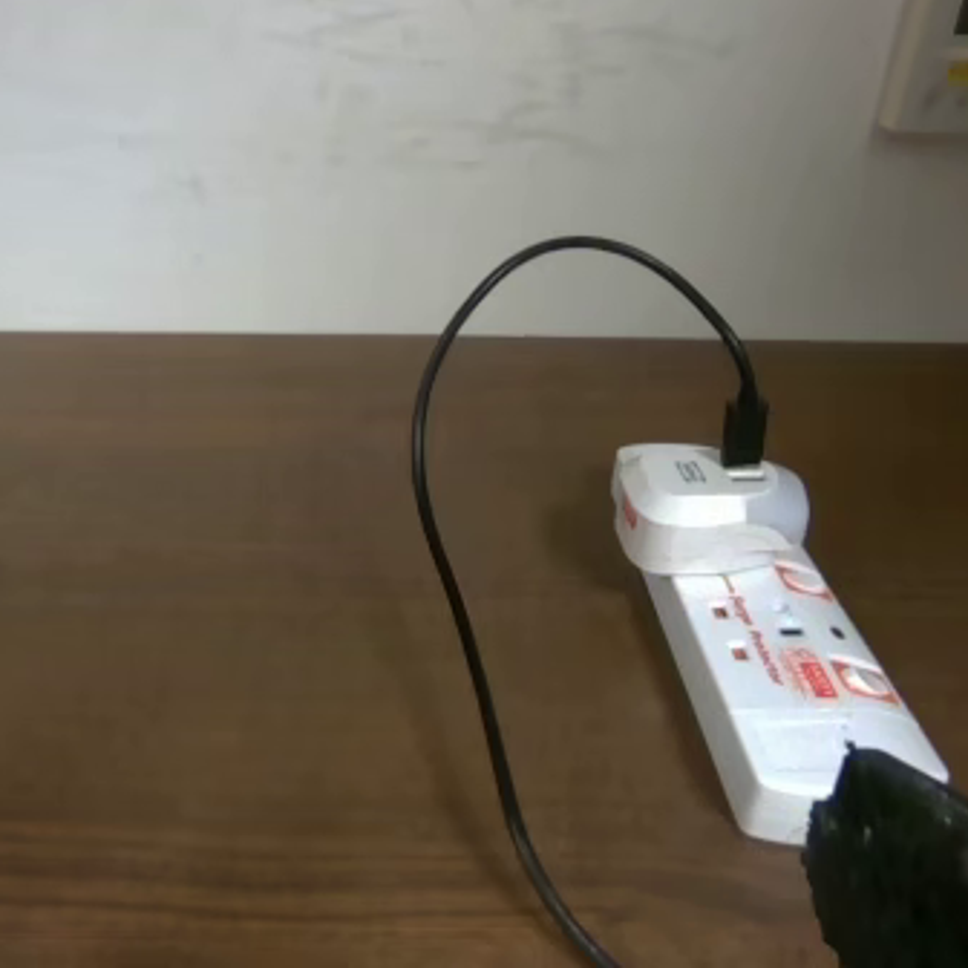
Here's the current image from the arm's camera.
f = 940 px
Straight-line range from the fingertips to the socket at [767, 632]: 27.7 centimeters.
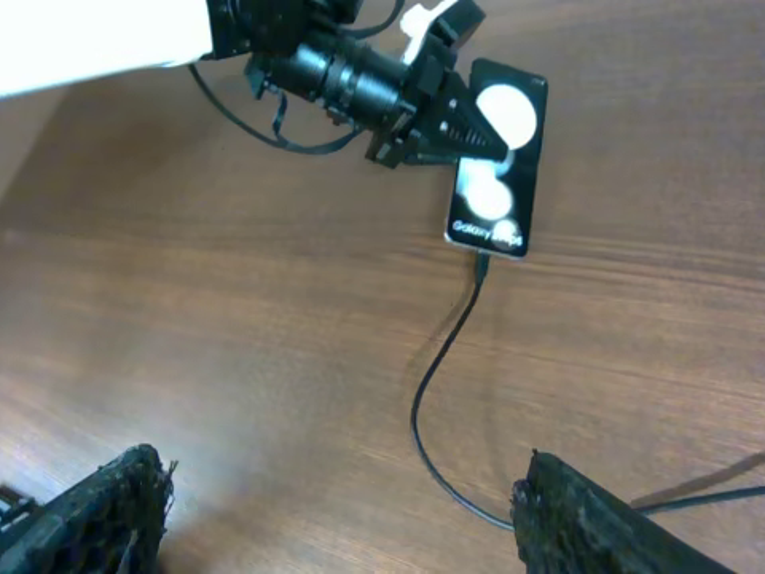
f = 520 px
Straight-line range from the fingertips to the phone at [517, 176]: 37.7 centimeters.
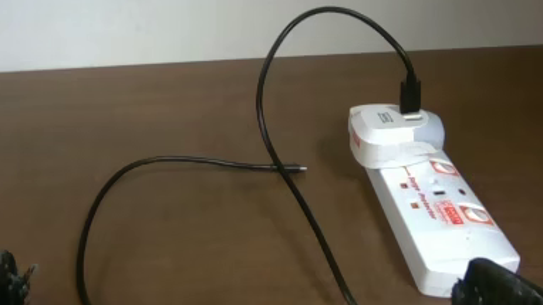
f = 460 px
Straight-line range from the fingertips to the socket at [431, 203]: 26.8 centimeters.
